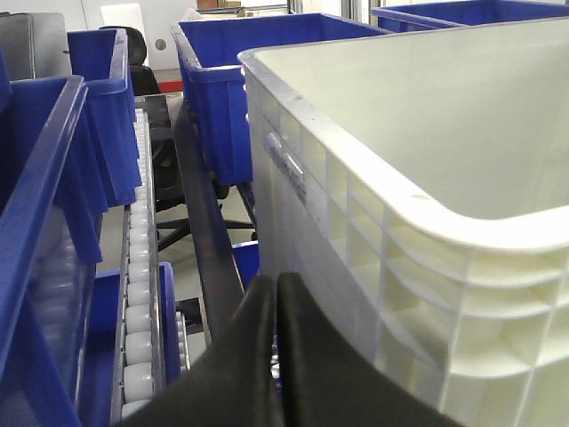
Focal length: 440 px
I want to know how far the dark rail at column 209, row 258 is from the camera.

roughly 44.7 centimeters

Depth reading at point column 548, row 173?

roughly 46.9 centimeters

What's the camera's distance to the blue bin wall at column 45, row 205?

roughly 25.5 centimeters

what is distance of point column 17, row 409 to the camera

roughly 21.2 centimeters

